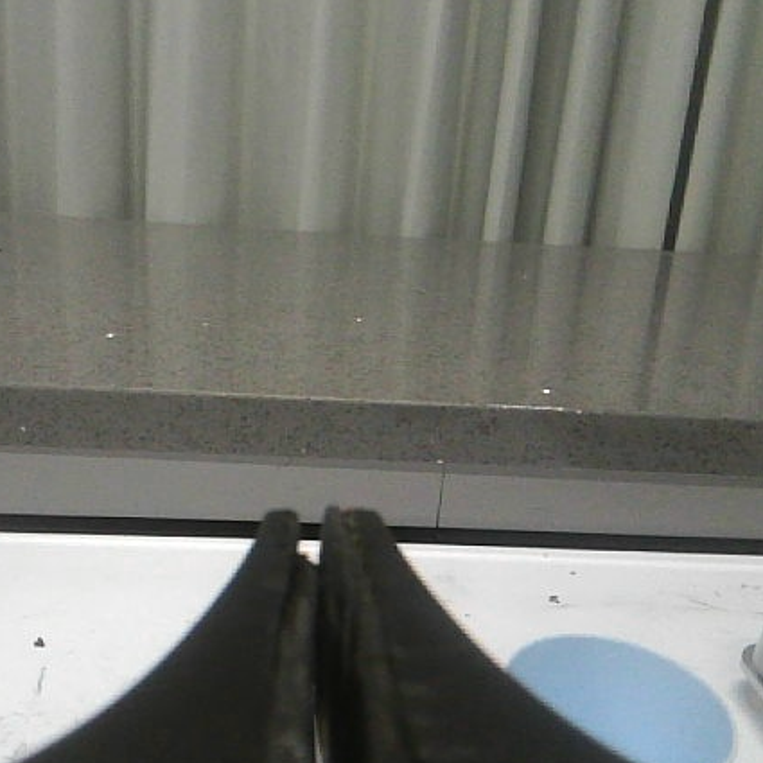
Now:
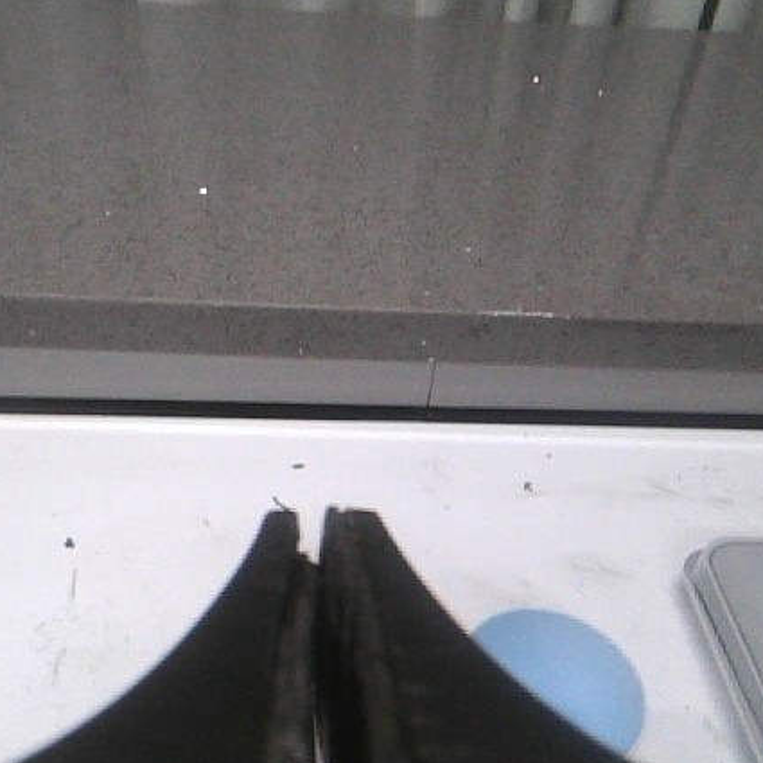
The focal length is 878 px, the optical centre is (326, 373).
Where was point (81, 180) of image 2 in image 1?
[84, 316]
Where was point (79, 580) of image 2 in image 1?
[48, 678]
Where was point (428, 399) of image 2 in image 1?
[437, 518]
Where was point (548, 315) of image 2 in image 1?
[558, 409]
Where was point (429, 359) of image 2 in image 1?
[438, 462]
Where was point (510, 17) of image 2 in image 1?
[488, 239]
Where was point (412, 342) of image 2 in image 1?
[419, 440]
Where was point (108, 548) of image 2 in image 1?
[84, 646]
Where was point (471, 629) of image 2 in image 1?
hidden
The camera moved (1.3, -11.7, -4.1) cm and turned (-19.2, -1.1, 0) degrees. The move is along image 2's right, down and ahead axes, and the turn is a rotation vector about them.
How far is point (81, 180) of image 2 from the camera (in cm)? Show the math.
In image 1: (84, 316)
Lens distortion: small
Corrected for the turn = (84, 316) rotated by (19.2, 1.1, 0) degrees = (83, 3)
Shift in y = 3 - 180 = -177 px
Pixels from centre = 3 - 373 = -370 px
Depth = (focal length * move down - pixels from centre * move ahead) / shift = (878 * (-11.7) - (-370) * (-4.1)) / (-177) = (-10272.6 - 1517) / (-177) = -11789.6 / (-177) = 66.6 cm
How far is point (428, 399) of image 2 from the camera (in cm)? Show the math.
In image 1: (437, 518)
Lens distortion: small
Corrected for the turn = (437, 518) rotated by (19.2, 1.1, 0) degrees = (454, 221)
Shift in y = 221 - 399 = -178 px
Pixels from centre = 221 - 373 = -152 px
Depth = (focal length * move down - pixels from centre * move ahead) / shift = (878 * (-11.7) - (-152) * (-4.1)) / (-178) = (-10272.6 - 623.2) / (-178) = -10895.8 / (-178) = 61.2 cm
